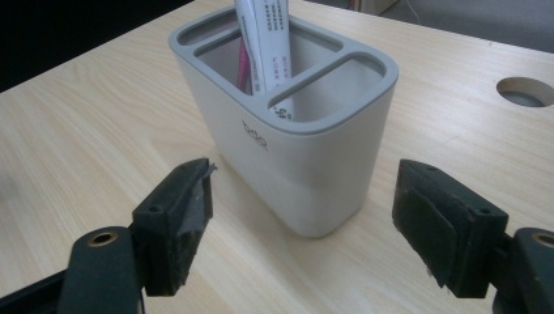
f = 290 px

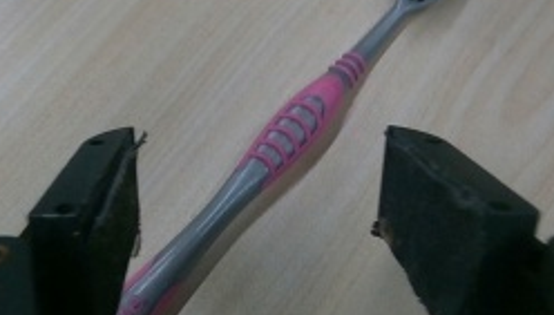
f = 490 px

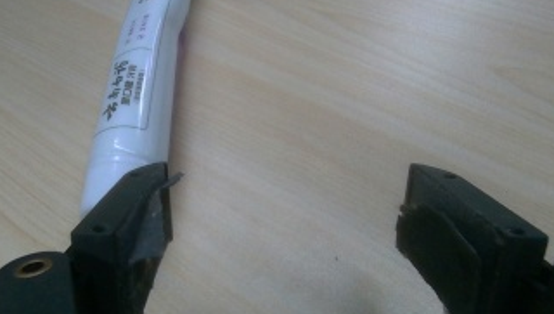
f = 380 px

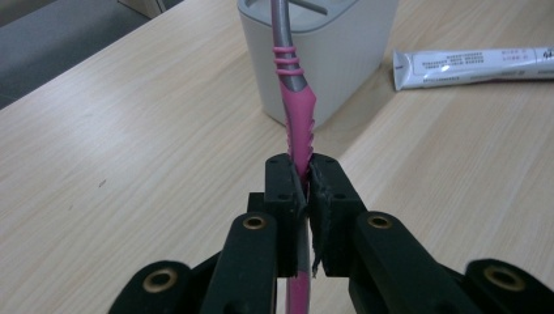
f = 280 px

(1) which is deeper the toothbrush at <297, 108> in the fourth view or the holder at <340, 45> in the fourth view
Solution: The farther one is the holder.
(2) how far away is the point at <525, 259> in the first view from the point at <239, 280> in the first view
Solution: roughly 17.0 cm
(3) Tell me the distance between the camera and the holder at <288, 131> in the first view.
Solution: 12.5 cm from the camera.
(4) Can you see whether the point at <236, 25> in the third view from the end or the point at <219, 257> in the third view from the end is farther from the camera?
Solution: The more distant is the point at <236, 25> in the third view from the end.
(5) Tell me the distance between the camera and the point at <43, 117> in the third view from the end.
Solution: I'd say 15.4 cm.
